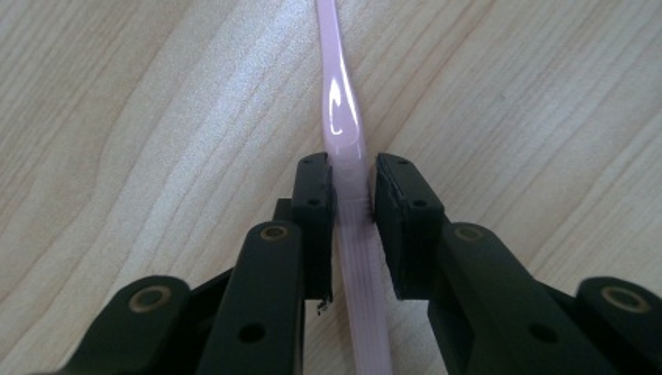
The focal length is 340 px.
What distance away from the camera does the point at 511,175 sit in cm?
11.5

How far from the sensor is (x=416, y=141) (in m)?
0.112

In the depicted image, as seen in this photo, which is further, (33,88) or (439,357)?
(439,357)

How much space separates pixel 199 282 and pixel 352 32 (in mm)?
98

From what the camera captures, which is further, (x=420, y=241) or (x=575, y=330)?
(x=420, y=241)

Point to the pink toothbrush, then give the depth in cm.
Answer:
(342, 133), 9.8 cm

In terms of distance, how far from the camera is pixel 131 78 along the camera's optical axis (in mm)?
105

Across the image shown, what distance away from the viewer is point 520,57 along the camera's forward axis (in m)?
0.109

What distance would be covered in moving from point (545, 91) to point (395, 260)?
7.9cm

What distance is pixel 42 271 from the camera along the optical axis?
4.54 inches

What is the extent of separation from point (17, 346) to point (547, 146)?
19.8 centimetres

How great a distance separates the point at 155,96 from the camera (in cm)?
10.6

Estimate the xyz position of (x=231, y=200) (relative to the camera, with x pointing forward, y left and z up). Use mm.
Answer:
(113, 33, -4)

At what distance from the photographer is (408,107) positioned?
11.0cm

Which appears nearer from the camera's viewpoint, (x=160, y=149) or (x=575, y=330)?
(x=575, y=330)

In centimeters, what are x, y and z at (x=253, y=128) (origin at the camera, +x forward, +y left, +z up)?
(10.9, 2.5, 1.9)

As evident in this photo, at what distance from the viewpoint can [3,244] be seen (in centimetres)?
11.3

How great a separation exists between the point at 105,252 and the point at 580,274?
0.169 metres
